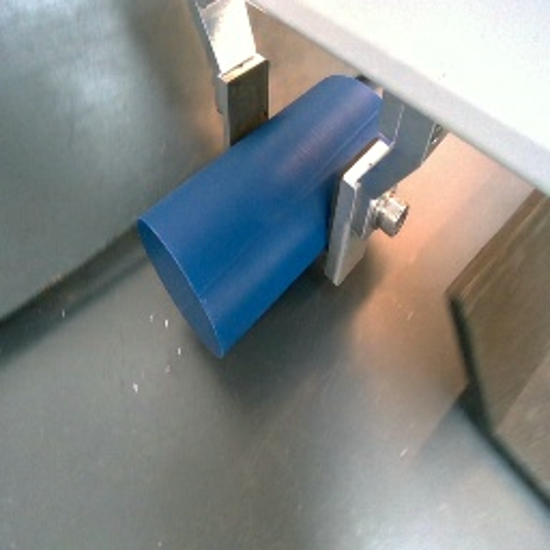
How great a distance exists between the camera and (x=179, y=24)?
0.572 ft

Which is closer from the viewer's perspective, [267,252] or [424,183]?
[267,252]

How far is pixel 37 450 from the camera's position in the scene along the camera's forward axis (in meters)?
0.125

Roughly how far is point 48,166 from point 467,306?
6.85 inches

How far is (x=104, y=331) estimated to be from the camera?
14.9cm

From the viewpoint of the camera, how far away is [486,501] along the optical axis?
0.108 meters

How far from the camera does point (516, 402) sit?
0.116m

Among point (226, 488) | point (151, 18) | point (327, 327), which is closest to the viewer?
point (226, 488)

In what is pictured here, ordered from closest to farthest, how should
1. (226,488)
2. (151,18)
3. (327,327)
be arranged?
(226,488)
(327,327)
(151,18)

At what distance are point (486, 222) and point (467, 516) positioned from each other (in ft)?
0.355

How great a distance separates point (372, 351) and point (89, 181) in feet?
0.461

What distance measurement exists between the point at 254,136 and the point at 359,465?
10.5 cm

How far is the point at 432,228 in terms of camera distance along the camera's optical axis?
0.166 metres

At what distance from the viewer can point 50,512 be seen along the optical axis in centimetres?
11.4

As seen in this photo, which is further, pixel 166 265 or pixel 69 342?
pixel 69 342

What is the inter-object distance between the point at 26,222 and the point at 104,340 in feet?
0.173

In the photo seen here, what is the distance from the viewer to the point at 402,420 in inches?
4.83

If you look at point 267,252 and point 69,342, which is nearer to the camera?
point 267,252

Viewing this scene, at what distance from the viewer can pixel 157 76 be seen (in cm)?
17.0

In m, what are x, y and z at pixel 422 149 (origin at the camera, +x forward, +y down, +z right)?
(0.102, -0.029, 0.047)

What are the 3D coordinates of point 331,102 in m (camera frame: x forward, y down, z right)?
(0.149, -0.059, 0.028)

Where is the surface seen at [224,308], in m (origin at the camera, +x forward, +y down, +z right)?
(0.117, 0.008, -0.015)

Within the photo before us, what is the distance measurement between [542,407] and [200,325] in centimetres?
12.2
